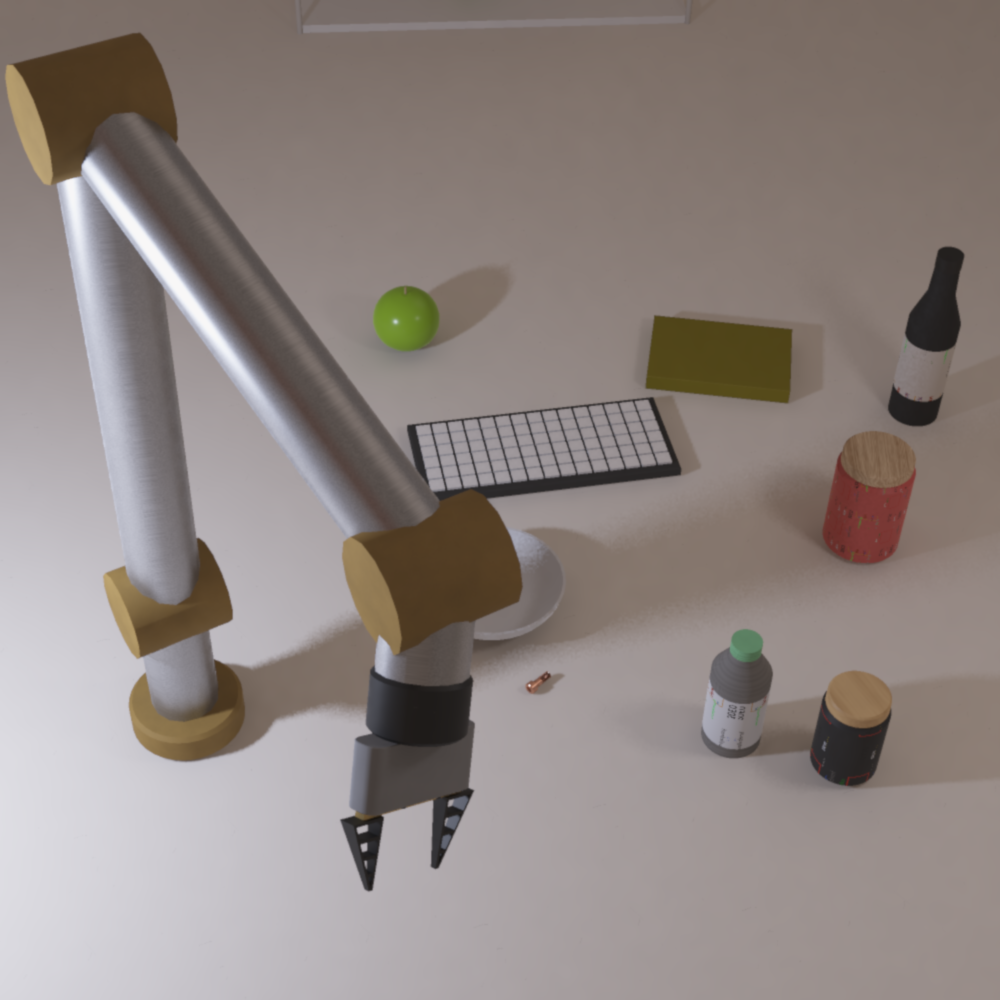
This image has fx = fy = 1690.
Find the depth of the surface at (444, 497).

191 cm

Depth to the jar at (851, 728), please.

159 cm

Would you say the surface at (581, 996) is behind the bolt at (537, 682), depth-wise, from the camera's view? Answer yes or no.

no

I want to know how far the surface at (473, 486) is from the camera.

192 cm

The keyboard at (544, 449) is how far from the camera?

197 cm

